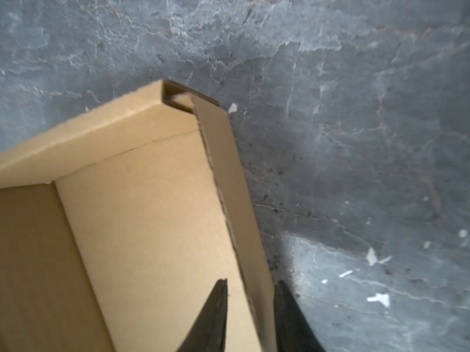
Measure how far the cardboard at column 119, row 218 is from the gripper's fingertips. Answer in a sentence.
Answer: Right now, the cardboard is 11.2 cm from the gripper tips.
